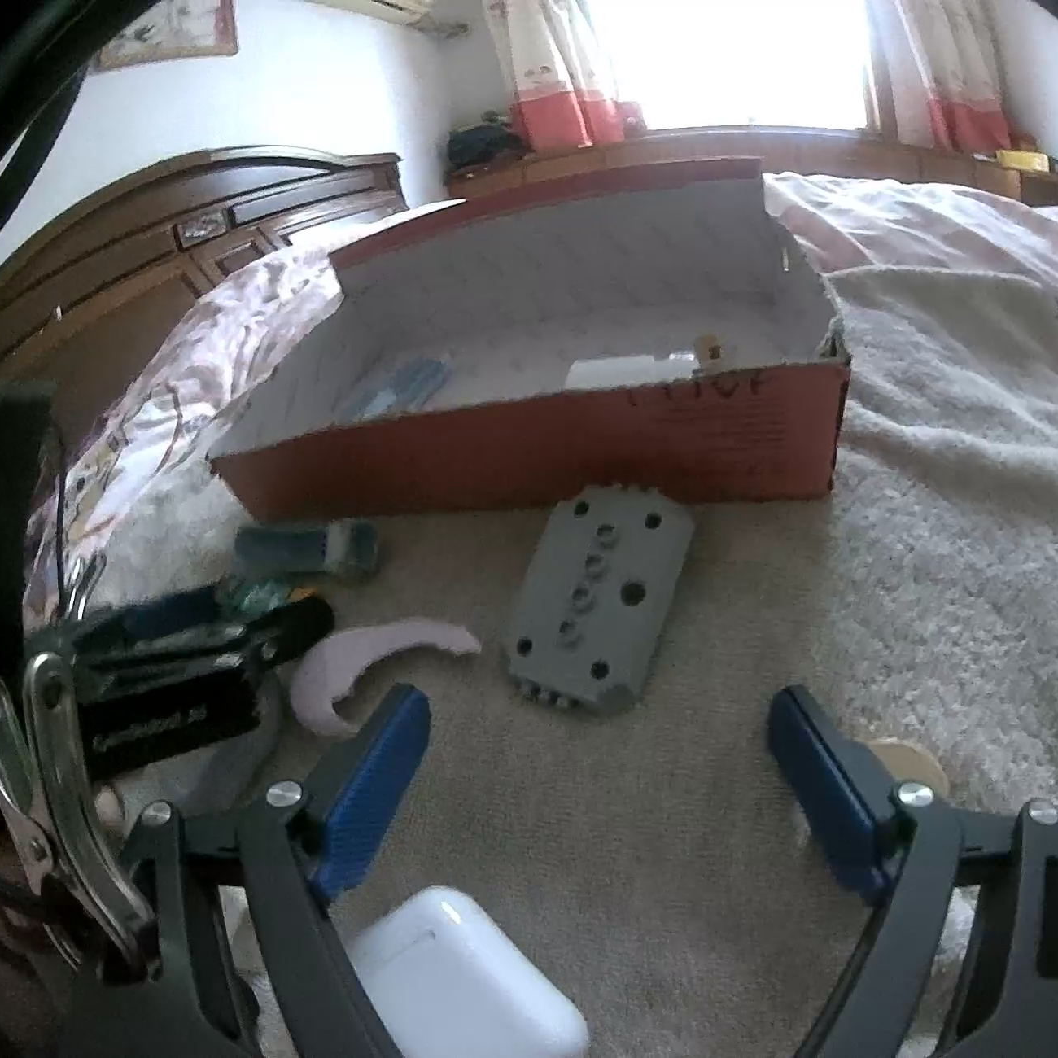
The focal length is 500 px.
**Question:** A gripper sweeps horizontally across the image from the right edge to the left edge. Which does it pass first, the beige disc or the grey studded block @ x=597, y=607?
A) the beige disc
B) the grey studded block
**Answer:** A) the beige disc

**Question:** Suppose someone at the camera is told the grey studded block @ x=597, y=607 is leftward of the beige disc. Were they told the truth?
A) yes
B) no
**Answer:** A) yes

